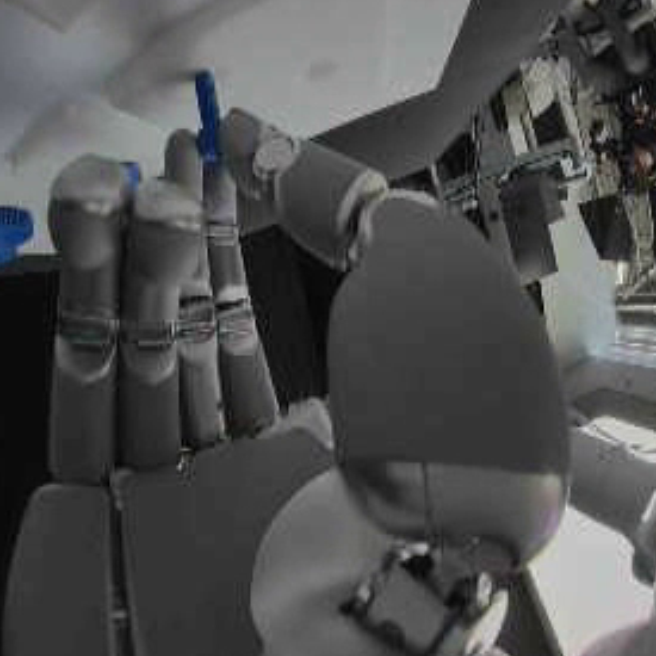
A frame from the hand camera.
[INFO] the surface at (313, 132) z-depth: 224 millimeters.
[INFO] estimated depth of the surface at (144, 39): 76 millimeters.
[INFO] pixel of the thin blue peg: (208, 120)
